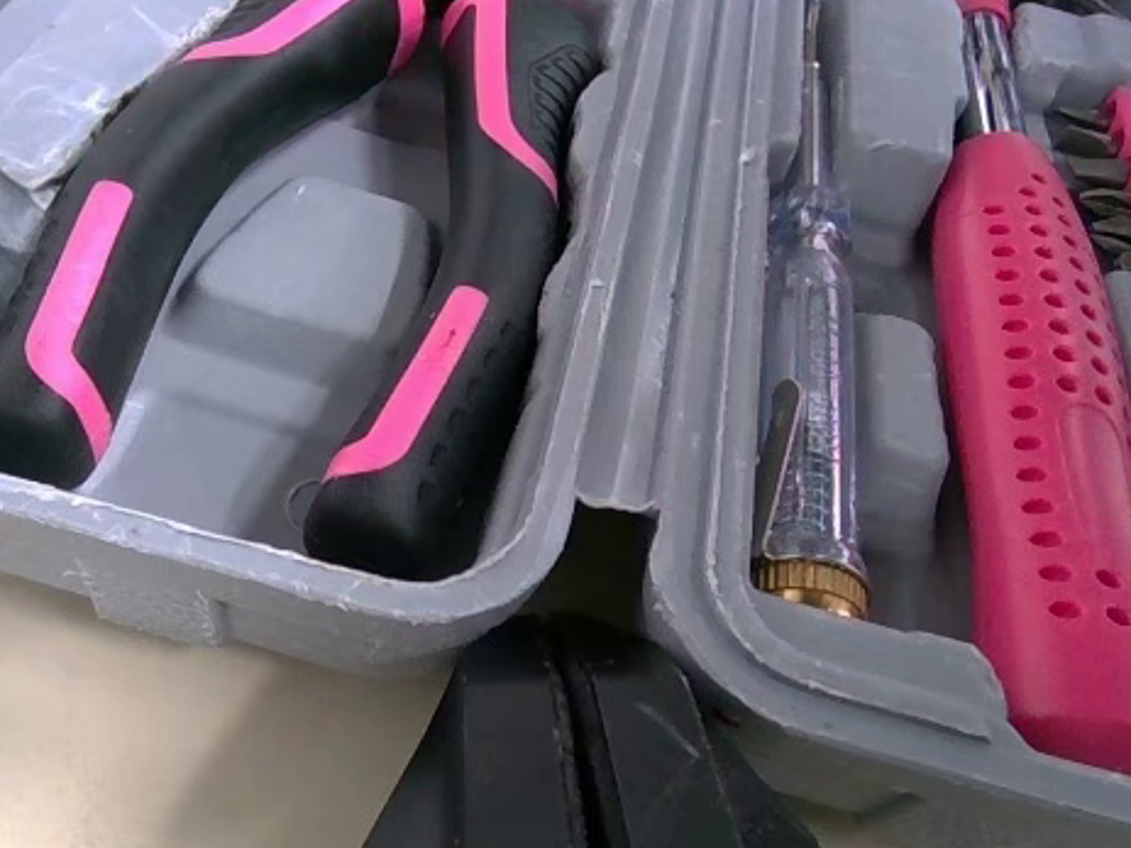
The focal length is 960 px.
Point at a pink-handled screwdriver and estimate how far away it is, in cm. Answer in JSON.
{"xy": [1078, 428], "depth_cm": 10.7}
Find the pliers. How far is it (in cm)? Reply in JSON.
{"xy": [484, 257], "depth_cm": 10.2}
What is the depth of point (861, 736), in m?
0.078
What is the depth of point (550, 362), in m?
0.098
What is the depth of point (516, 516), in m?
0.086
